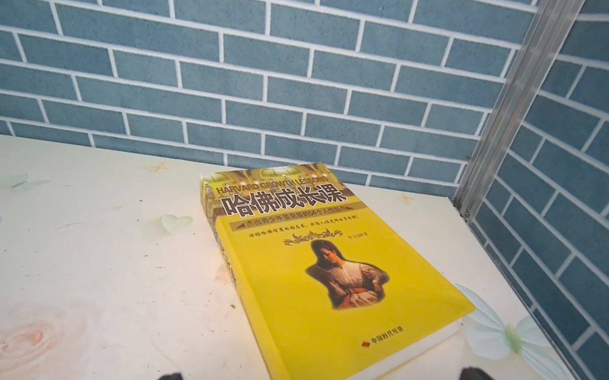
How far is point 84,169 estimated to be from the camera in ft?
1.356

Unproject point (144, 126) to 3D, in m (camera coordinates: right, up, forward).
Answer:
(-0.260, 0.094, 0.488)

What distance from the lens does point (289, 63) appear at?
0.434m

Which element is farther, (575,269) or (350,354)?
(575,269)

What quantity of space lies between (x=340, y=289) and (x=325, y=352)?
57 mm

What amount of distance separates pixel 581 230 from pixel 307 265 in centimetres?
32.3

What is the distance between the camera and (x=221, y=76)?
0.448m

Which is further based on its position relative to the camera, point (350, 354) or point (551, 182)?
point (551, 182)

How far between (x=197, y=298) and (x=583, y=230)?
42.1 cm

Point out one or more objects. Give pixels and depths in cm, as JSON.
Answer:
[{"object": "yellow book", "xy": [342, 299], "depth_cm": 22.3}]

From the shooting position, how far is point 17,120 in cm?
49.3

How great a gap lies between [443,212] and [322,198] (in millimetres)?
209

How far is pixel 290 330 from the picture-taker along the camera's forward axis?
0.634 ft

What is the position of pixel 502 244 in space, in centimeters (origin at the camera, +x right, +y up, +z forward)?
(30.5, -7.9, 42.7)

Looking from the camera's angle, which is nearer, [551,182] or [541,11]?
[551,182]

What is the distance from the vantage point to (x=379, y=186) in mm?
512

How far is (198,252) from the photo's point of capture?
11.88 inches

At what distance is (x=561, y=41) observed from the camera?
377 millimetres
